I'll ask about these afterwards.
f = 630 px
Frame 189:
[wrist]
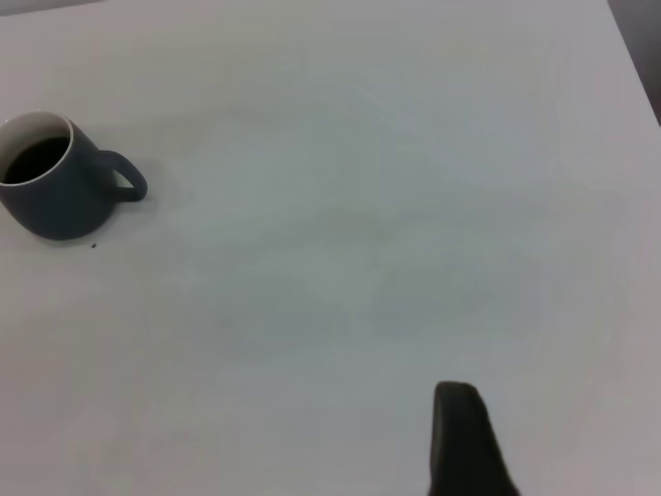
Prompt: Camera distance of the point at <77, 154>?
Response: 513 mm

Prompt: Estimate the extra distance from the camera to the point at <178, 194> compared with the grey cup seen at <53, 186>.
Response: 81 mm

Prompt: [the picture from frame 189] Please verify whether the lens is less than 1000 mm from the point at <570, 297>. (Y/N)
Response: Y

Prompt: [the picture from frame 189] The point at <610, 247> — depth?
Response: 523 mm

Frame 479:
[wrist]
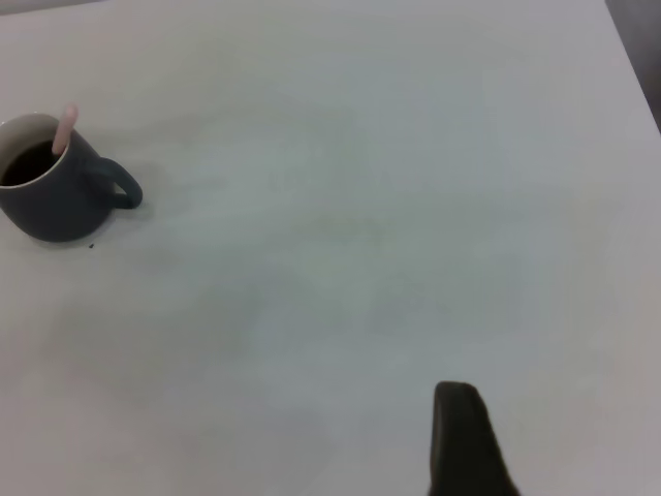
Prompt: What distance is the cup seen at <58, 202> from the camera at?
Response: 520 mm

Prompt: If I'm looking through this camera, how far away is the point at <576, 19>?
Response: 658 mm

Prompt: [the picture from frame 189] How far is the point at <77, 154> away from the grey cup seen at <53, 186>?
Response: 32 mm

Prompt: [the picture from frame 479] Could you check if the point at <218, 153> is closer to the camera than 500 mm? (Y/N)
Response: N

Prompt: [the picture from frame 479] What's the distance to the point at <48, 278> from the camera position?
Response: 555 mm

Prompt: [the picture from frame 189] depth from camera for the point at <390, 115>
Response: 613 mm

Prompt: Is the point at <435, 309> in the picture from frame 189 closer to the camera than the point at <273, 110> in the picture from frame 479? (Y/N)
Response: Y

